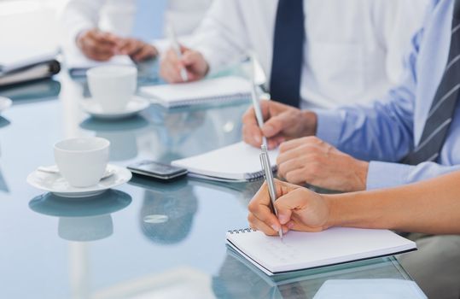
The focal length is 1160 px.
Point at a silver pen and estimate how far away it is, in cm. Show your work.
Pixel: (270, 181)
Endpoints: (262, 144), (282, 239)
Size in pixels = √((282 − 262)² + (239 − 144)²) = 97 px
Actual size ≈ 11.9 cm
Depth = focal length × actual size ÷ size in pixels = 1160 × 11.9 ÷ 97 = 142.3 cm
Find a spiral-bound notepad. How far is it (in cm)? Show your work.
Pixel: (316, 248)
Endpoints: (230, 246), (415, 244)
Size in pixels = √((415 − 230)² + (246 − 244)²) = 185 px
Actual size ≈ 22.5 cm
Depth = focal length × actual size ÷ size in pixels = 1160 × 22.5 ÷ 185 = 141.1 cm
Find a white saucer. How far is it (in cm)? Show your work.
Pixel: (75, 192)
Endpoints: (27, 182), (130, 178)
Size in pixels = √((130 − 27)² + (182 − 178)²) = 103 px
Actual size ≈ 14.2 cm
Depth = focal length × actual size ÷ size in pixels = 1160 × 14.2 ÷ 103 = 159.9 cm
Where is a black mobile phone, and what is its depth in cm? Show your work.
Pixel: (157, 170)
Endpoints: (128, 167), (187, 172)
Size in pixels = √((187 − 128)² + (172 − 167)²) = 59 px
Actual size ≈ 8.5 cm
Depth = focal length × actual size ÷ size in pixels = 1160 × 8.5 ÷ 59 = 167.1 cm
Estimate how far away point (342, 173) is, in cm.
168.6
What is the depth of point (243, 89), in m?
2.180
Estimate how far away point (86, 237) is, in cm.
146.4
